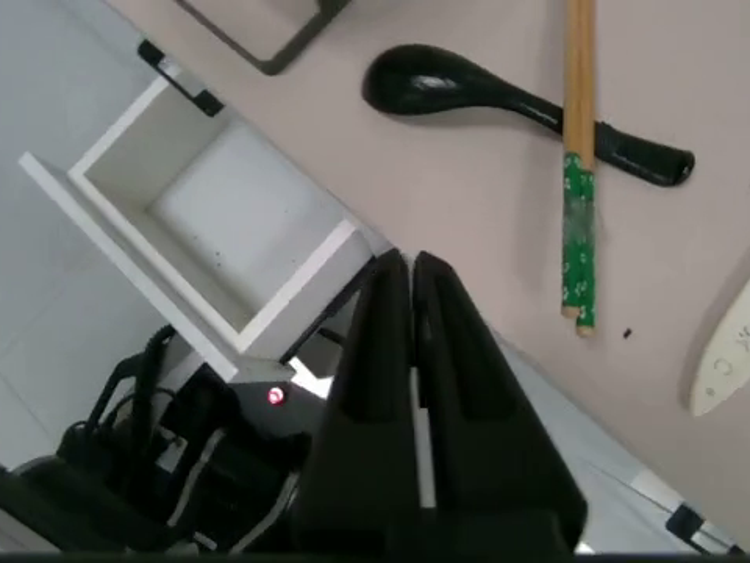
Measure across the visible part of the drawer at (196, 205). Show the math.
Actual size ≈ 34.1 cm
Endpoints: (115, 124), (313, 322)
Size in pixels = sqrt((313 - 115)^2 + (322 - 124)^2) = 280 px
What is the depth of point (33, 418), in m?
1.145
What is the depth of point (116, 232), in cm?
61.2
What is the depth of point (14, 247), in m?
1.206
